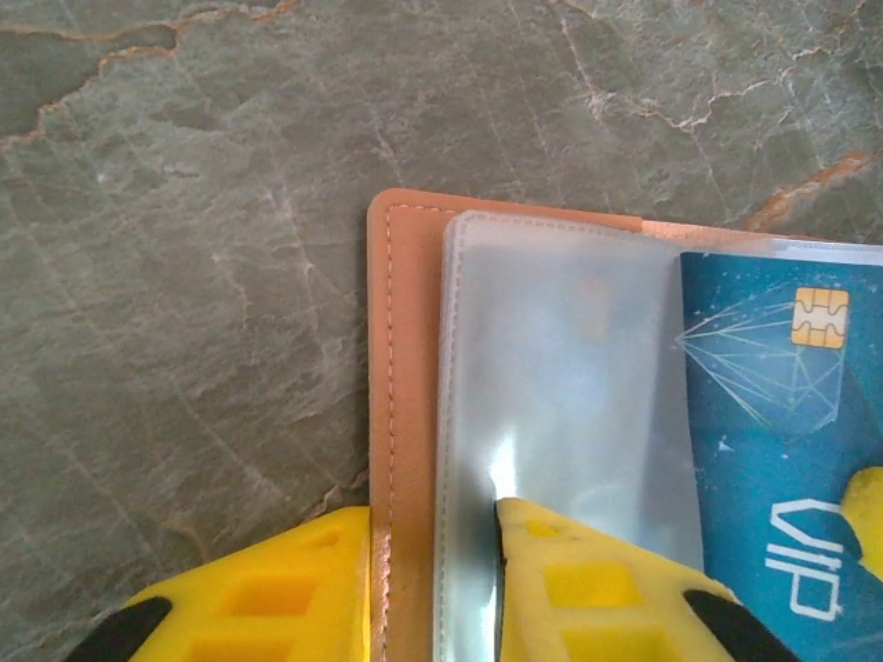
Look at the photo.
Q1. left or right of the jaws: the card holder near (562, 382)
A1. right

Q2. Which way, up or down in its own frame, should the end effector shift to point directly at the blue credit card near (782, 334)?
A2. up

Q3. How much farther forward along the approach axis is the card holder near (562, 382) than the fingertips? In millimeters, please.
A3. 16mm

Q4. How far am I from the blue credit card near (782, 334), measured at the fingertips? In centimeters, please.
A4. 7.6cm

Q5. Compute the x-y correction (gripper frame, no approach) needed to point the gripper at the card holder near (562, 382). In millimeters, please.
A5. right by 22mm; up by 21mm

